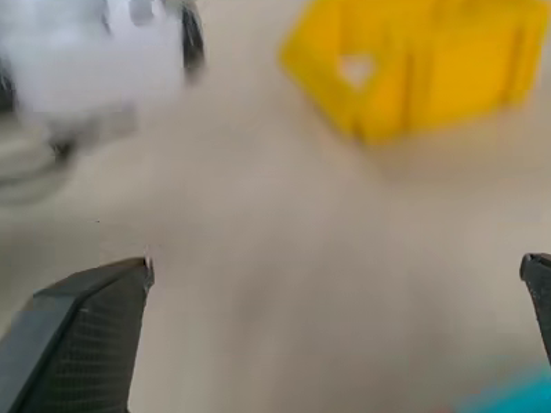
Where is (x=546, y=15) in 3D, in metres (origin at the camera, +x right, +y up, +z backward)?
(0.194, 0.137, -0.385)

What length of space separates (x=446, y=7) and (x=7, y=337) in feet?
1.646

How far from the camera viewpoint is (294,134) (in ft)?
1.414

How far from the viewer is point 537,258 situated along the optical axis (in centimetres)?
9.8

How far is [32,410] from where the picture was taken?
59mm

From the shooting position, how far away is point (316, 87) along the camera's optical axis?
1.322ft

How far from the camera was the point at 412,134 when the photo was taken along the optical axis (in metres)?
0.426

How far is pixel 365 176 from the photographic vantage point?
38.3 cm

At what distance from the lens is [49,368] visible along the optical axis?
6.3 centimetres

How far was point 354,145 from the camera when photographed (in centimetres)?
41.6

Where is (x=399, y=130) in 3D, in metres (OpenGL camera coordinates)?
(0.090, 0.055, -0.394)

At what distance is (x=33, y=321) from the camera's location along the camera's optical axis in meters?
0.070

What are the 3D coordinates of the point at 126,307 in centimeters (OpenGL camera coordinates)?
(-2.5, -1.7, -9.1)
